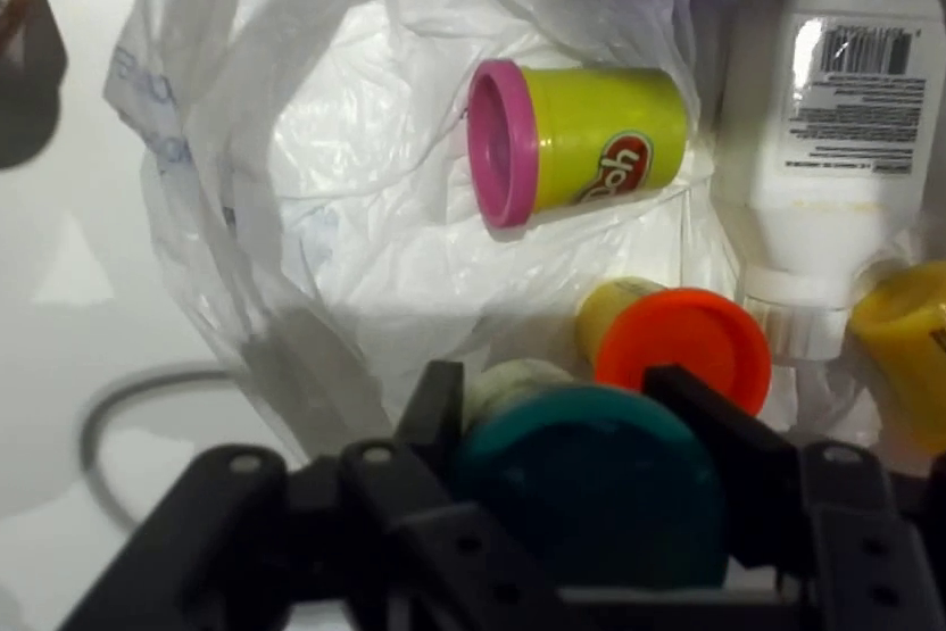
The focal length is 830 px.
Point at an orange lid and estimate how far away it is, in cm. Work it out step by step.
Location: (685, 326)
Opposite edges: (609, 327), (770, 361)
Apparent size = sqrt((770 - 609)**2 + (361 - 327)**2) = 165 px
Actual size ~ 4.8 cm
Distance from the camera = focal length * actual size / apparent size = 830 * 4.8 / 165 = 24.1 cm
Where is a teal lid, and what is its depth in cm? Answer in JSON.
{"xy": [583, 466], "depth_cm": 14.4}
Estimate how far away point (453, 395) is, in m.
0.164
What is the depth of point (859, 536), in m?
0.098
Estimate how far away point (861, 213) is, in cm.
25.6
